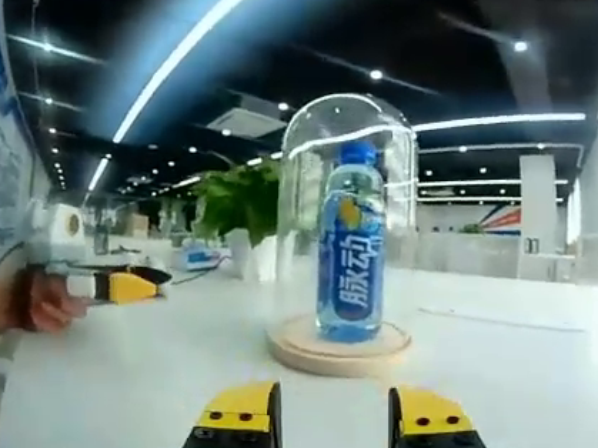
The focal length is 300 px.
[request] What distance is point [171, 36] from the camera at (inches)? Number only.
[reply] 95.8
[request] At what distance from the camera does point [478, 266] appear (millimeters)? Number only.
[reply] 1010
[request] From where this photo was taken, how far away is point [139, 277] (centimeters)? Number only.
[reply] 27.0
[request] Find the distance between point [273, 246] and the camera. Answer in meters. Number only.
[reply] 0.763
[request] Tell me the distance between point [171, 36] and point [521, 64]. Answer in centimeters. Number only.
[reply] 360.4
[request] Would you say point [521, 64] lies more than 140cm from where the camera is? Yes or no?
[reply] Yes.
